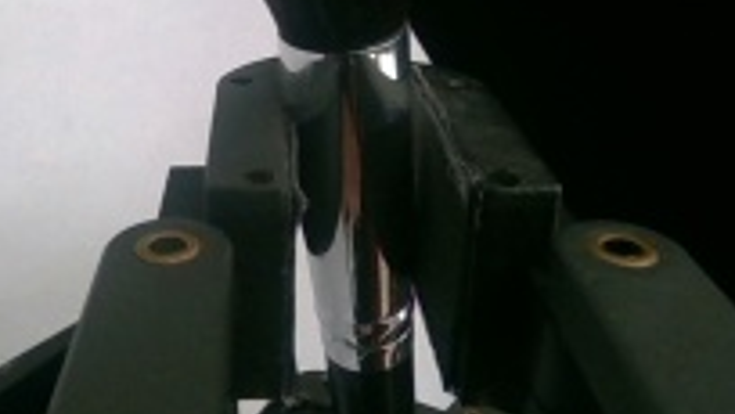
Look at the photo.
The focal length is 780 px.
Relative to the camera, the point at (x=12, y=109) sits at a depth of 21.0 centimeters.
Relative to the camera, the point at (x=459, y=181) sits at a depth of 8.2 centimeters.
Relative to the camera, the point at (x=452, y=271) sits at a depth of 8.7 centimeters.
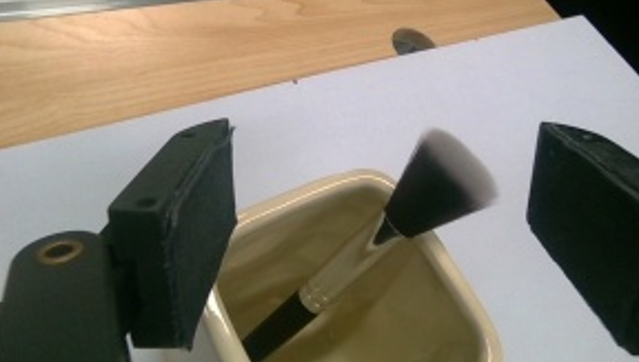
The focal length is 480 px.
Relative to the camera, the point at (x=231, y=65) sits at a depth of 34.3 centimeters.
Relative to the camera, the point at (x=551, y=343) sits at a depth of 29.9 centimeters.
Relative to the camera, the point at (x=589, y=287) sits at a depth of 8.6 centimeters.
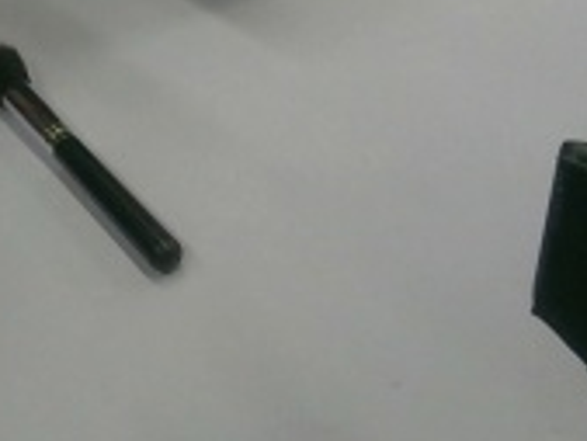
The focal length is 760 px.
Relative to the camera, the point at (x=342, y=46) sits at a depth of 33.6 centimeters.
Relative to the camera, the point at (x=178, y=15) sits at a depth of 36.1 centimeters.
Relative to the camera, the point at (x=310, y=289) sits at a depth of 23.7 centimeters.
